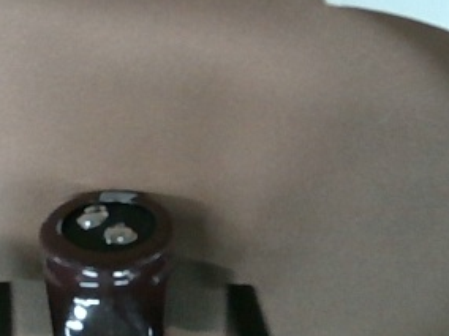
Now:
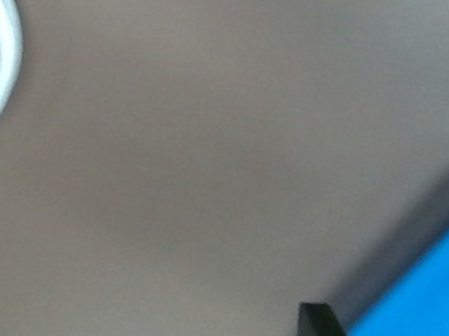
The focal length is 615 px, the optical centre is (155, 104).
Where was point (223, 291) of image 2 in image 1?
out of view
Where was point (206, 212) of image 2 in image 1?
out of view
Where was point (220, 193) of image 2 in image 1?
out of view
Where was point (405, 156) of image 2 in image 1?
out of view
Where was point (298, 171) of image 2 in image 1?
out of view
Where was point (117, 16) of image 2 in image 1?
out of view
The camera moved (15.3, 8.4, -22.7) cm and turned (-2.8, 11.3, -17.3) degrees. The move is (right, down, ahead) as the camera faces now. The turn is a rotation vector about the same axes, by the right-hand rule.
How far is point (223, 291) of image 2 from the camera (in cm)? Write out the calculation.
In image 1: out of view, so can't triangulate
Depth: about 47.9 cm
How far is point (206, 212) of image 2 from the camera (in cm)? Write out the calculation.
In image 1: out of view, so can't triangulate
Depth: about 44.8 cm
